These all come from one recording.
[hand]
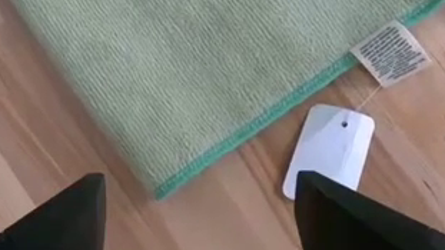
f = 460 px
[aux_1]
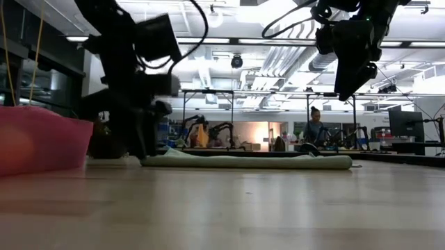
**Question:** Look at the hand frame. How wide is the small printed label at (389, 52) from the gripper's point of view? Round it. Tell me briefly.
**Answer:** About 1in.

